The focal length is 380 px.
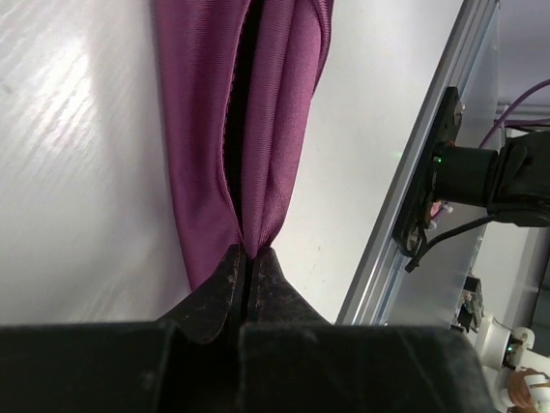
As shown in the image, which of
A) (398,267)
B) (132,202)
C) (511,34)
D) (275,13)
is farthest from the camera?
(511,34)

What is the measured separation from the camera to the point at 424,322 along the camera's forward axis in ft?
1.895

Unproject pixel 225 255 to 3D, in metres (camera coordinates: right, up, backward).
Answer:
(-0.017, -0.017, -0.127)

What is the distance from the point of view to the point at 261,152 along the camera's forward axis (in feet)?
0.422

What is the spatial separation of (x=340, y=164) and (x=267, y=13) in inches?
6.54

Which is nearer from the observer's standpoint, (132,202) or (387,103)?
(132,202)

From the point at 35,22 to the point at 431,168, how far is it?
38.8 cm

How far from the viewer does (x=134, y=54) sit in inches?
5.30

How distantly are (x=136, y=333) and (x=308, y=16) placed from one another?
117 mm

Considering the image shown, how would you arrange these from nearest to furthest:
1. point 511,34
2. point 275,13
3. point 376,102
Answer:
point 275,13, point 376,102, point 511,34

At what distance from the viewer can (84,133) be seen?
126 millimetres

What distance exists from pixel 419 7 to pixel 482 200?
20.0cm

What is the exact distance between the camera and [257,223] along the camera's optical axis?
0.133 metres

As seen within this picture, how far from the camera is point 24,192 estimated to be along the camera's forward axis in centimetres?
11.4

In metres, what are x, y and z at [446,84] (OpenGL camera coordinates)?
(0.197, 0.140, -0.437)

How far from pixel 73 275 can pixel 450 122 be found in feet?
1.470

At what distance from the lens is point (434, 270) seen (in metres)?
0.566

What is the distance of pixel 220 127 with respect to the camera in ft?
0.431

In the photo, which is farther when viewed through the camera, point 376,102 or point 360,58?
point 376,102

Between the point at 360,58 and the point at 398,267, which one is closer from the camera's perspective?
the point at 360,58

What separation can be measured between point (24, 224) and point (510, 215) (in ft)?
1.297

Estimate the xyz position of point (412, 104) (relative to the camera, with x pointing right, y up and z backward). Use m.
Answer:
(0.133, 0.098, -0.369)

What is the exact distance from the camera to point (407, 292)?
1.546 feet
